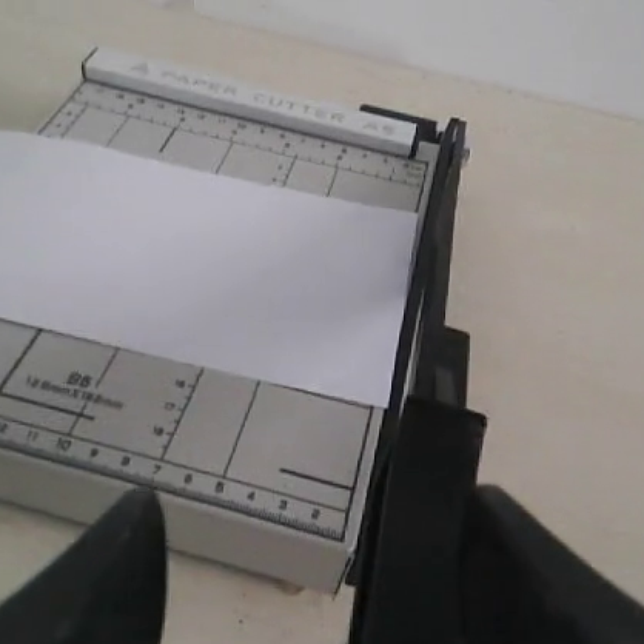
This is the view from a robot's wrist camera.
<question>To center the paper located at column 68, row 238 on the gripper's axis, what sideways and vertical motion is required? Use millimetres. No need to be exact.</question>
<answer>left by 94, then up by 5</answer>
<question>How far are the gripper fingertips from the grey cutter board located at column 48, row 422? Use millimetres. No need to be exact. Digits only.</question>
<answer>146</answer>
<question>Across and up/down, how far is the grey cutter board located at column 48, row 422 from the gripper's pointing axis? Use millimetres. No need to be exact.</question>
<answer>left by 83, then down by 37</answer>
